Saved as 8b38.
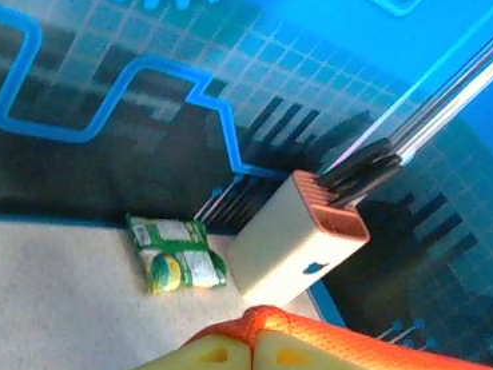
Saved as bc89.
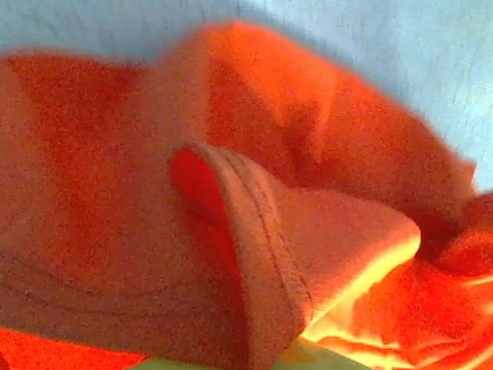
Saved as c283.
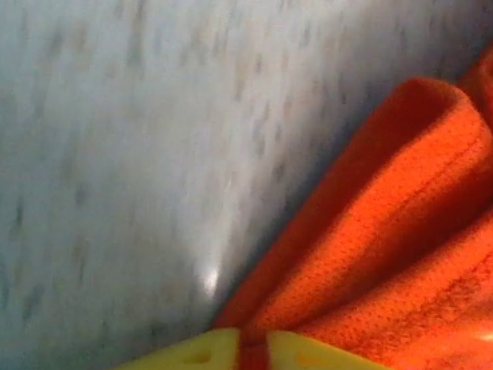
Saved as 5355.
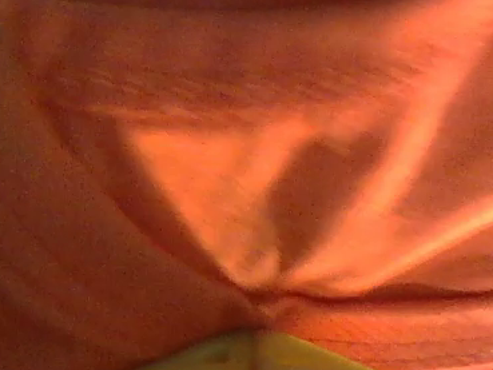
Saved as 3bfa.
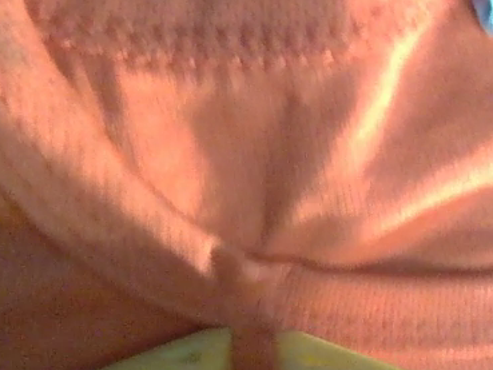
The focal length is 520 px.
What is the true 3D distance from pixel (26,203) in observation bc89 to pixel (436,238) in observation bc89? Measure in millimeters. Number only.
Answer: 241
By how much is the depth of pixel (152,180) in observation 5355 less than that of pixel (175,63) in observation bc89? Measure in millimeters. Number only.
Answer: 214
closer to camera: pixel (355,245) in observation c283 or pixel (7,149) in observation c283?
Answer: pixel (7,149) in observation c283
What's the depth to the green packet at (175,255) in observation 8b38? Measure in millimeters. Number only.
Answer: 803
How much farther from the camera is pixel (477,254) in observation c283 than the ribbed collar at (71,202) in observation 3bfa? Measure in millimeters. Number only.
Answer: 28
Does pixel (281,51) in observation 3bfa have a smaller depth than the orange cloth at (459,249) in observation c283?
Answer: Yes
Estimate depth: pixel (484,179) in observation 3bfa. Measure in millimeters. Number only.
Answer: 90
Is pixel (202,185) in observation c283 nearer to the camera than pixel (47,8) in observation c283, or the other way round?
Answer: pixel (47,8) in observation c283
